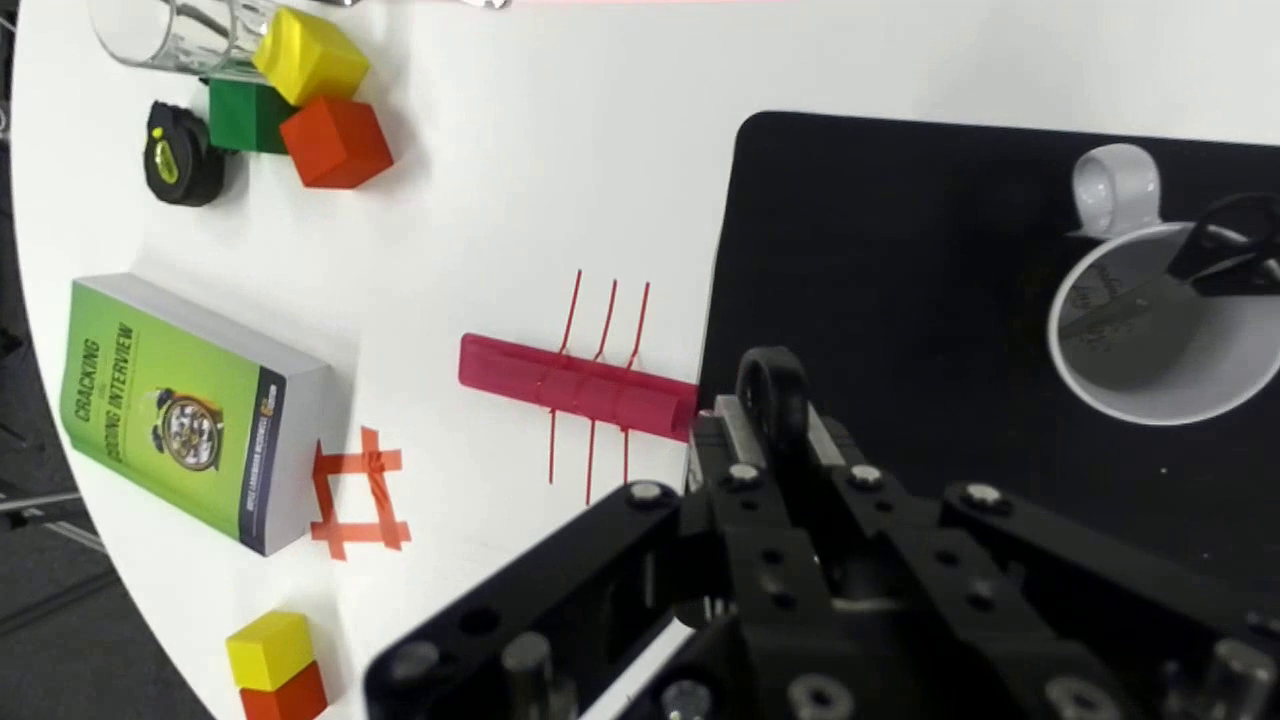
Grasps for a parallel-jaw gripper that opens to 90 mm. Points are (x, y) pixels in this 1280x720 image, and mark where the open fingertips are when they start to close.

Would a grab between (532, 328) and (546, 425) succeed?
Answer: Yes

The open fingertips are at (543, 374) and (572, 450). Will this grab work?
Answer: No

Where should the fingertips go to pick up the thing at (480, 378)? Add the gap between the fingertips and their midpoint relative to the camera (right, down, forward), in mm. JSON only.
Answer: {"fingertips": [[562, 417], [570, 350]], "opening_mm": 53, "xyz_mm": [-47, 19, 508]}

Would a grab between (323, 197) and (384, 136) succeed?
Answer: Yes

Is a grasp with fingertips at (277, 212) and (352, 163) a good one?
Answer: No

